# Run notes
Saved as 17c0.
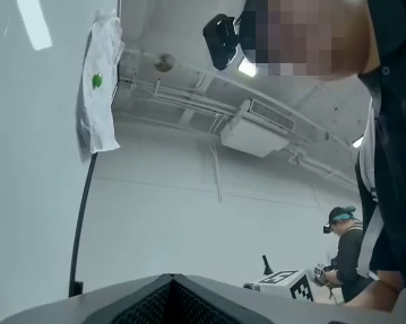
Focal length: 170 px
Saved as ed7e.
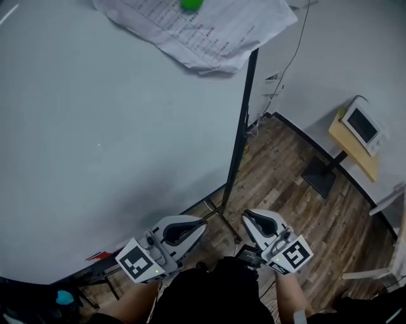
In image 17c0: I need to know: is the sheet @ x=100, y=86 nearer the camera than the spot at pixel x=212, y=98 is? yes
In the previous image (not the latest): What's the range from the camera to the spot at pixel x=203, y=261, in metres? 1.71
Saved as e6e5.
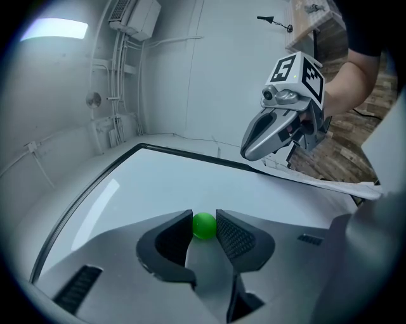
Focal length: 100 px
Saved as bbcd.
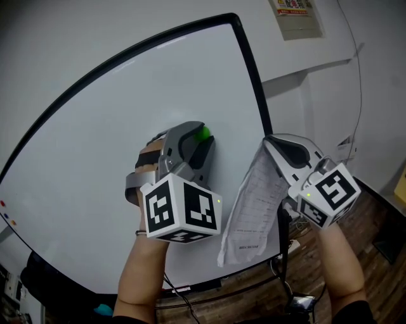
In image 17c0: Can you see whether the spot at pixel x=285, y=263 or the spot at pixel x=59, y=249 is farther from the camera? spot at pixel x=285, y=263
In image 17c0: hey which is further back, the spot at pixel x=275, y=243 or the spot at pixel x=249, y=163 spot at pixel x=249, y=163
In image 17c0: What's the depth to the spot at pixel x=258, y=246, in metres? 2.13
